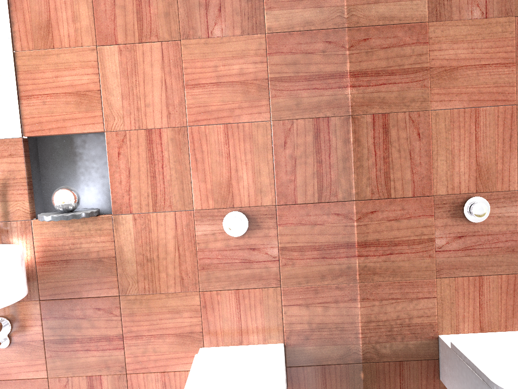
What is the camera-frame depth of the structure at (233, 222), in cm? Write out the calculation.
Edges: (222, 224), (248, 224)
Actual size across the view ~ 10.0 cm
Size in pixels = 248 - 222 = 26 px
Focal length ~ 450 px
Depth = focal length * actual size / size in pixels = 450 * 10.0 / 26 = 173.1 cm
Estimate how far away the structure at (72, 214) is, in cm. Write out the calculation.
Edges: (37, 217), (99, 212)
Actual size across the view ~ 24.0 cm
Size in pixels = sqrt((99 - 37)**2 + (217 - 212)**2) = 62 px
Depth = focal length * actual size / size in pixels = 450 * 24.0 / 62 = 174.2 cm
